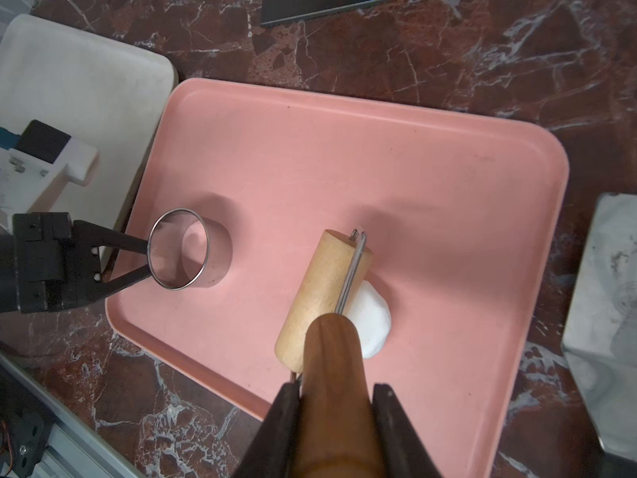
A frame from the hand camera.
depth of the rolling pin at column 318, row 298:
18.1 cm
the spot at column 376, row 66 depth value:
24.5 cm
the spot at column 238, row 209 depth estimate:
27.4 cm
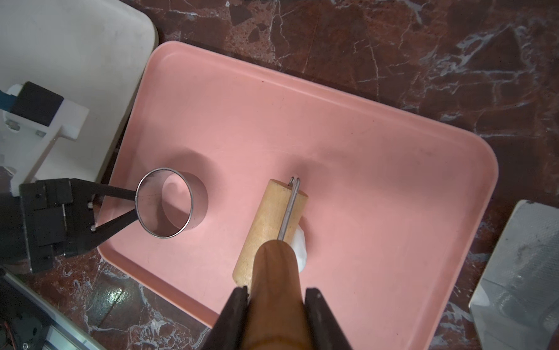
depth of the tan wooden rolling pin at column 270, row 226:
17.9 cm
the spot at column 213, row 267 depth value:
24.5 cm
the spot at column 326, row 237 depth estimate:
22.1 cm
